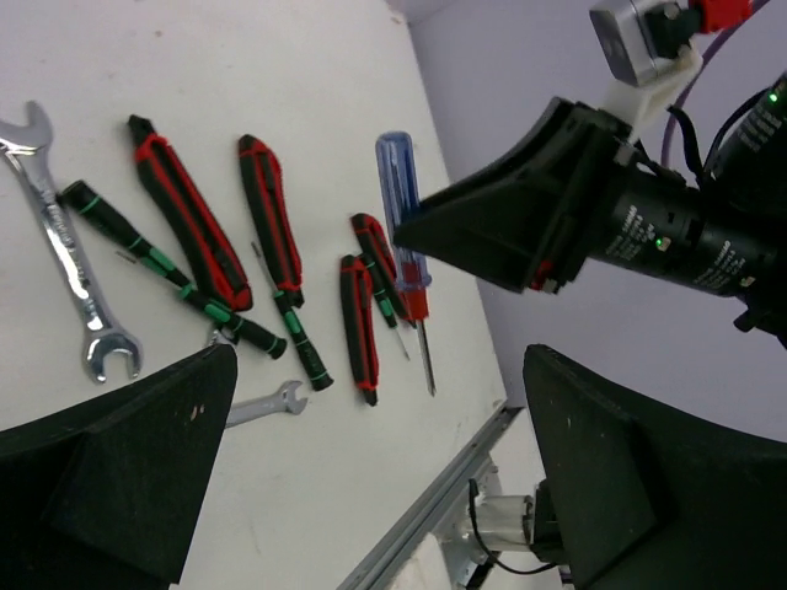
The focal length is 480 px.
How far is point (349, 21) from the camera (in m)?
0.66
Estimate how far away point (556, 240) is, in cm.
24.6
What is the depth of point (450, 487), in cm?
60.5
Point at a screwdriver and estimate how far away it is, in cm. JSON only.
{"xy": [312, 365], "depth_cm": 43.2}
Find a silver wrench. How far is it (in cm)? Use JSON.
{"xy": [22, 144], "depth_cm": 27.8}
